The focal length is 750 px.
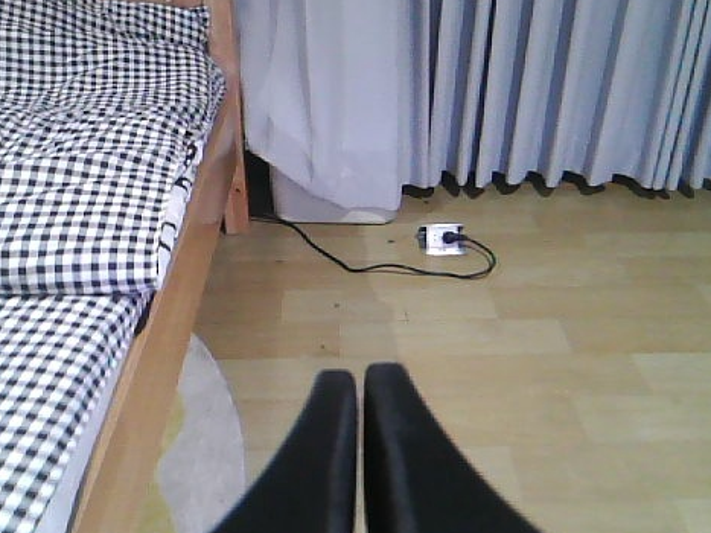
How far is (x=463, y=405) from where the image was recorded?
4.782 feet

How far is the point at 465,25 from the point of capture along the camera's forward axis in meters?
1.938

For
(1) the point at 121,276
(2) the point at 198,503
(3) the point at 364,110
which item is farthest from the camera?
(3) the point at 364,110

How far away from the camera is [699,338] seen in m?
1.638

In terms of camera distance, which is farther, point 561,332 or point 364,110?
point 364,110

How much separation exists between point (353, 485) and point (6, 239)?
90.4 cm

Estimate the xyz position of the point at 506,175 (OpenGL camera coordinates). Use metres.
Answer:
(0.437, 0.262, -2.175)

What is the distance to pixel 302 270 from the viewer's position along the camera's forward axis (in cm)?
185.1

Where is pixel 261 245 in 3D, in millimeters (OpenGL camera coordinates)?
(-243, 53, -1950)

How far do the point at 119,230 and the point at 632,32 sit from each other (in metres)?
1.524

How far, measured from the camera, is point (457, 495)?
86 mm

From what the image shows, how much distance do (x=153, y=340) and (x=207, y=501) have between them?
358 millimetres

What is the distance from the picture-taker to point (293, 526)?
3.25 inches

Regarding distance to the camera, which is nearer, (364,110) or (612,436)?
(612,436)

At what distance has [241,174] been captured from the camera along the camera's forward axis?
6.210 feet

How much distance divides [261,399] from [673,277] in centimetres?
104.8

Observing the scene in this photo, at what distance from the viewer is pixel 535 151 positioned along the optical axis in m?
2.148

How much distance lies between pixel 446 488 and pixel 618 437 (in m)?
1.415

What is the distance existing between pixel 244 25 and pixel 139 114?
2.234 feet

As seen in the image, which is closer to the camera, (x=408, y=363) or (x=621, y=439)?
(x=621, y=439)

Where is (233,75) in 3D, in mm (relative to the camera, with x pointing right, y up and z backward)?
(-285, 449, -1756)

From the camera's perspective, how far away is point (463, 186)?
7.347ft

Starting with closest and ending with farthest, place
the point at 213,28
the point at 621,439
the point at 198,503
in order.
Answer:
1. the point at 198,503
2. the point at 621,439
3. the point at 213,28
